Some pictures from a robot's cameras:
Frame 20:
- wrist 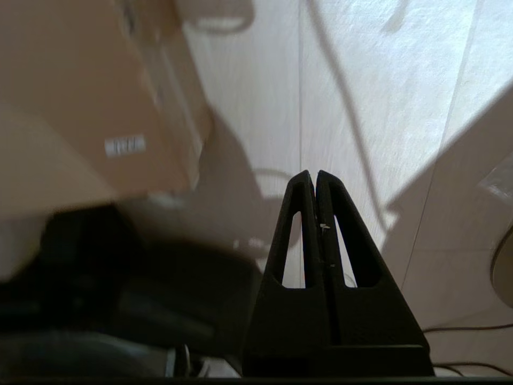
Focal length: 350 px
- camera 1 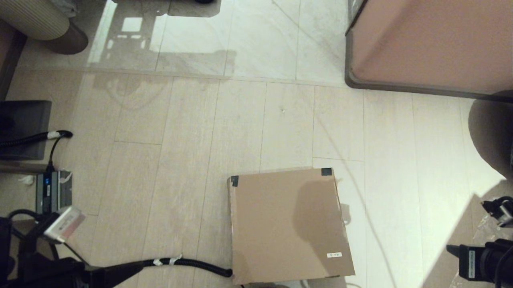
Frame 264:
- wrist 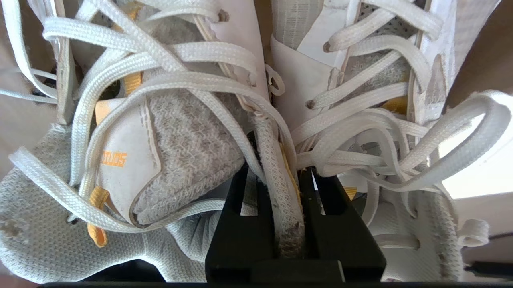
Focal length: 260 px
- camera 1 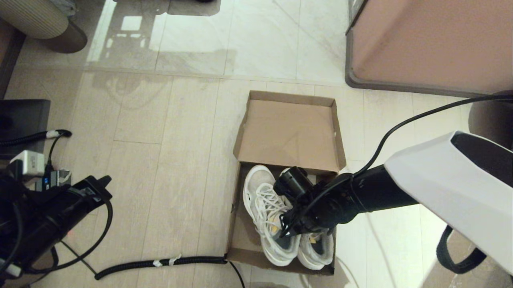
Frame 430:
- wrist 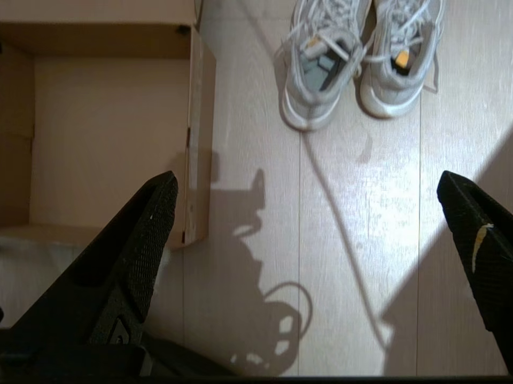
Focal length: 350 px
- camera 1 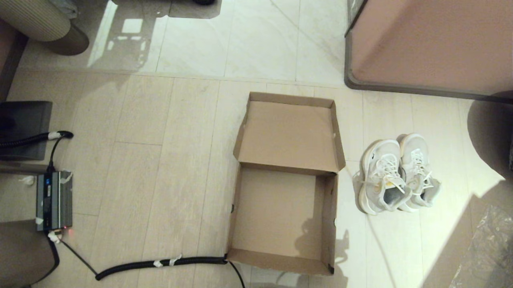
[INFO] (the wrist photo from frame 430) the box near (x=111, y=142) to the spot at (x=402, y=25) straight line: 50cm
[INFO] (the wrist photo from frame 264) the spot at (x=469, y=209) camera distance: 50cm
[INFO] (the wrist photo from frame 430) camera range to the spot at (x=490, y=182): 52cm
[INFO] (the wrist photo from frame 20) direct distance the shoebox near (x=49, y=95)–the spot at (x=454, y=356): 91cm
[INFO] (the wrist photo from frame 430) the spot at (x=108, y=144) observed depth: 61cm
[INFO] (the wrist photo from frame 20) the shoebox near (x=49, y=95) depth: 31cm
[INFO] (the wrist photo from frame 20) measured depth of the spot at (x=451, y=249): 57cm
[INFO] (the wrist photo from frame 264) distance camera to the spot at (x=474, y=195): 46cm
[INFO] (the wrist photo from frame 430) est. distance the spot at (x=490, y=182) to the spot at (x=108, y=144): 64cm
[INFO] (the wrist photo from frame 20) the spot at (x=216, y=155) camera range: 51cm
